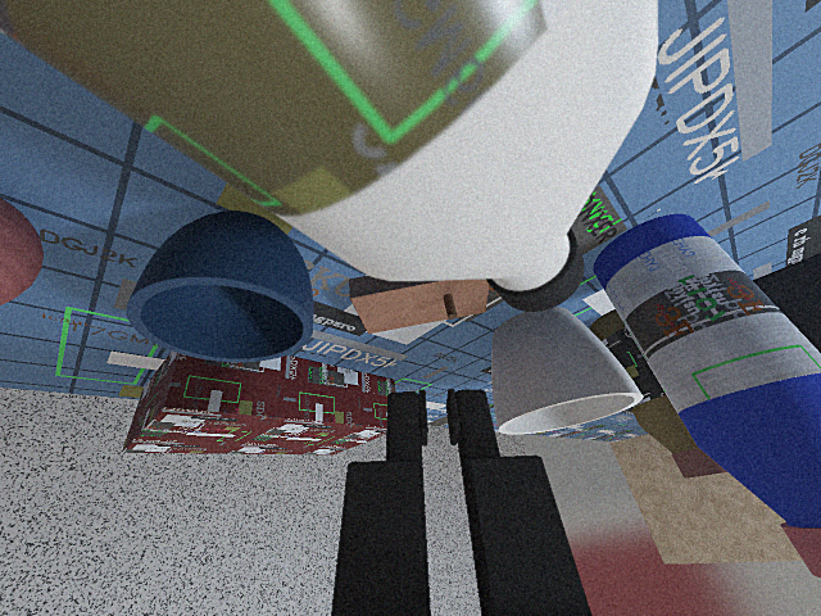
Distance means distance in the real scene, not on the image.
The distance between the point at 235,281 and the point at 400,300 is 8.0 centimeters.
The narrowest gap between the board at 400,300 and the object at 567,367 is 3.6 centimeters.
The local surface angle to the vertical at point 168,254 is 4 degrees.
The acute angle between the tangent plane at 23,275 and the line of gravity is 13 degrees.
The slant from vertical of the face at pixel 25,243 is 7 degrees.
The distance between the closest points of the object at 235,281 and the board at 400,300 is 2.3 centimeters.
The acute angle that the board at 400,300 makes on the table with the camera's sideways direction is 8 degrees.
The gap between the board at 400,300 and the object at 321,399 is 6.5 centimeters.
